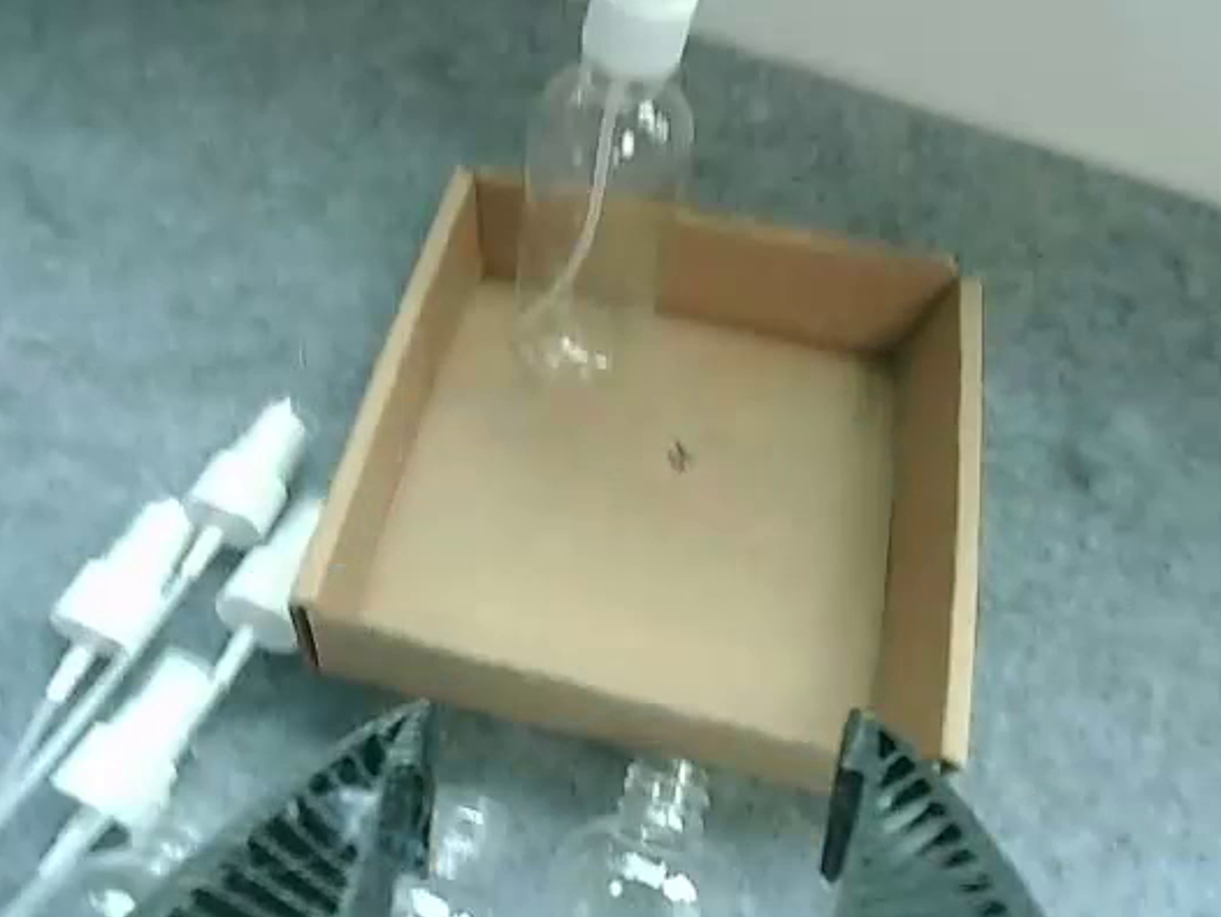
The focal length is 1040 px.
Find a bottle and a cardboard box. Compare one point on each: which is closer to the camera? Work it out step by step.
Bottle: pixel (613, 119), depth ≈ 24.7 cm
Cardboard box: pixel (702, 553), depth ≈ 29.4 cm
Compare the depths: 24.7 < 29.4
Closer: bottle
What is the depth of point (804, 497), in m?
0.306
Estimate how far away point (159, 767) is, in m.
0.241
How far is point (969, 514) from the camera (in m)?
0.260
